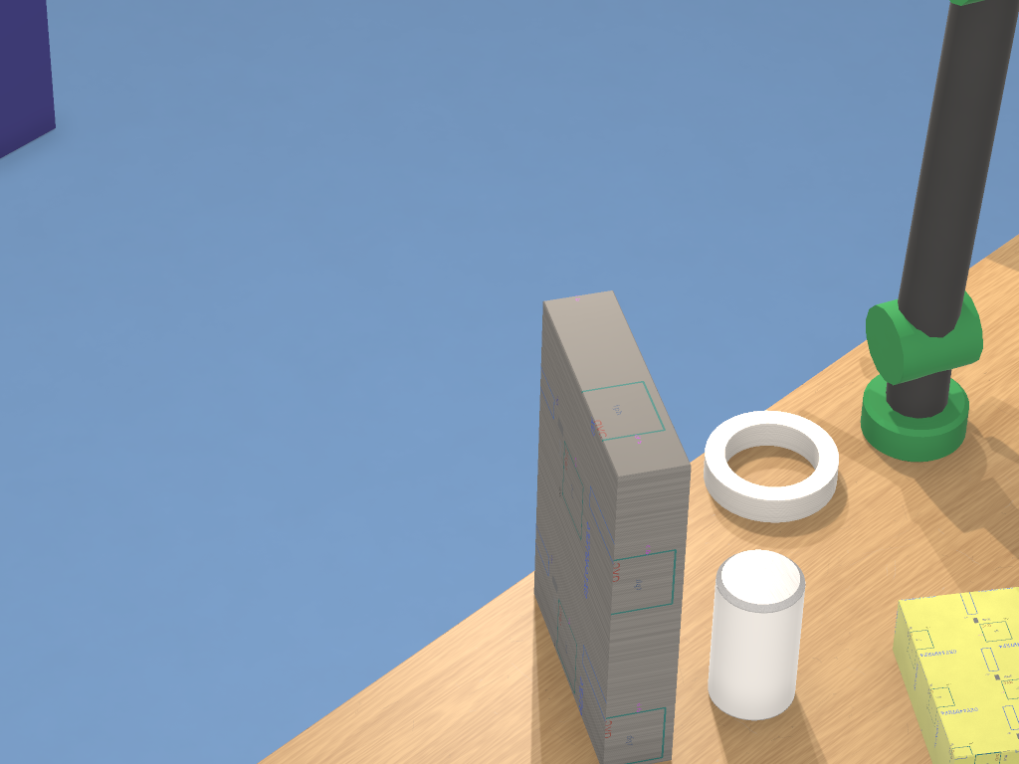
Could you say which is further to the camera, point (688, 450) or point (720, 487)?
point (688, 450)

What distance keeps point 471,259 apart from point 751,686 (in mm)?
1900

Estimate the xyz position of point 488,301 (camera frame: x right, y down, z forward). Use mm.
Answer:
(-26, -97, 4612)

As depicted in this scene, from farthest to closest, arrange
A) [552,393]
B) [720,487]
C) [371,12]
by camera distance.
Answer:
[371,12]
[720,487]
[552,393]

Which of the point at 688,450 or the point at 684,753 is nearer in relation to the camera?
the point at 684,753

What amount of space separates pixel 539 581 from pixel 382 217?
72.96 inches

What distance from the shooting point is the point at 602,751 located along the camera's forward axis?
110.26 inches

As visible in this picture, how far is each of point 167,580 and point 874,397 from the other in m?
1.35

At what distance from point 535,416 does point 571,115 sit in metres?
0.59

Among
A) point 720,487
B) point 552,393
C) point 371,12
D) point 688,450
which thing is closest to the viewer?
point 552,393

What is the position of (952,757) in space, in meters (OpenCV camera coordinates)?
(0.322, 0.273, 2.761)

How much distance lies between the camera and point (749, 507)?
3013 millimetres

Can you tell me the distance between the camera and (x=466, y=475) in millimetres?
4377

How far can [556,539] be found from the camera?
2.84 meters

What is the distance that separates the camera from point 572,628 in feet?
9.30

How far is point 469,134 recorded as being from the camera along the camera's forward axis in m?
4.86

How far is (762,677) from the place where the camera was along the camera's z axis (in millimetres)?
2819

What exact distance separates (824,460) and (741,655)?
284 mm

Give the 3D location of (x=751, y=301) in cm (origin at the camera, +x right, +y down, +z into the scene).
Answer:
(29.5, -9.7, 462.1)

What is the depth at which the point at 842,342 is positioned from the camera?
4566 mm

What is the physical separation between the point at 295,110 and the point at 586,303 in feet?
7.17

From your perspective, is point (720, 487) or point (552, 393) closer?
point (552, 393)

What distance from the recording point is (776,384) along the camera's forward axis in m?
4.51
